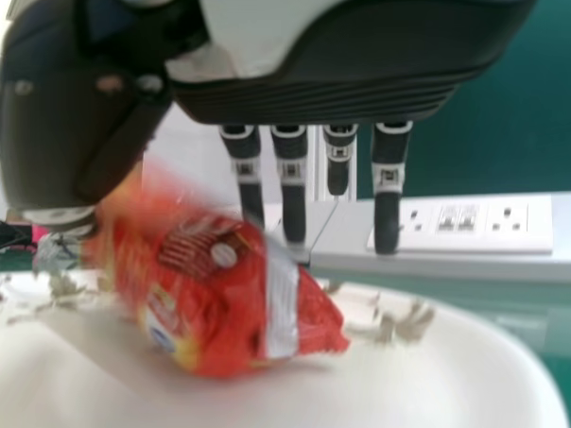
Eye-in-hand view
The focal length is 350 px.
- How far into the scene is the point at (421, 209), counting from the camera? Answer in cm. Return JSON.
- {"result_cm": 44}
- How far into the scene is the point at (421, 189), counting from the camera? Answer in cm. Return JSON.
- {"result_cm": 48}
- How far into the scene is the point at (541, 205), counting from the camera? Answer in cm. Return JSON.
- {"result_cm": 34}
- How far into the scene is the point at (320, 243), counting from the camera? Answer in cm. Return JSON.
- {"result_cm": 50}
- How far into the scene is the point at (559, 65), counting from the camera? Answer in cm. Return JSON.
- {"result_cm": 34}
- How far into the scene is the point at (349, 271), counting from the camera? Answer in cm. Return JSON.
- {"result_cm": 45}
